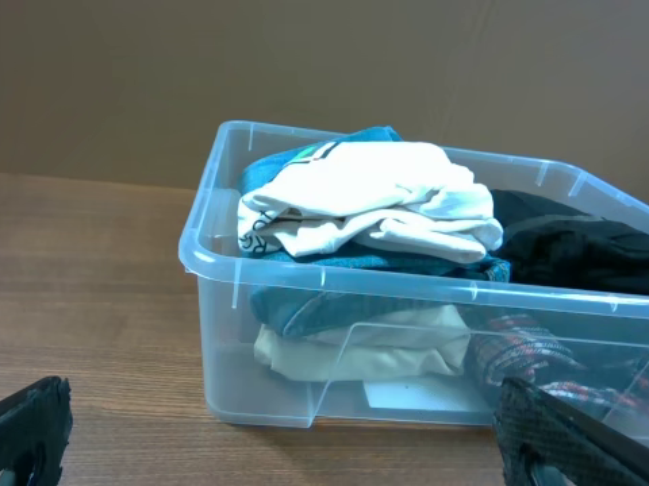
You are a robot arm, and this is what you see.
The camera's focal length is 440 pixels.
From where the picture was taken, the container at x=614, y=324 is about 24 centimetres away.
In the photo, the container is found to the right of the gripper.
